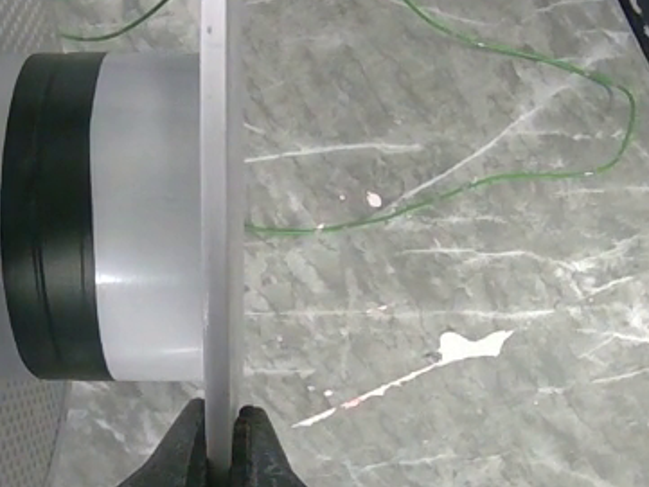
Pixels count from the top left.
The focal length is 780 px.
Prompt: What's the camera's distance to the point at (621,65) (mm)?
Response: Roughly 365 mm.

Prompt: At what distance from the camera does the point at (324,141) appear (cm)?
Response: I'd say 38.4 cm.

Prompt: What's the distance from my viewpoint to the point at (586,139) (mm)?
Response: Estimated at 367 mm.

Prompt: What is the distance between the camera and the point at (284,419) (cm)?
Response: It's 38.5 cm away.

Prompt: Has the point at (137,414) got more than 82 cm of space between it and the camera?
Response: no

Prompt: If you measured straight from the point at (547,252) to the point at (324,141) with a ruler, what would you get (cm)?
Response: My estimate is 11.7 cm.

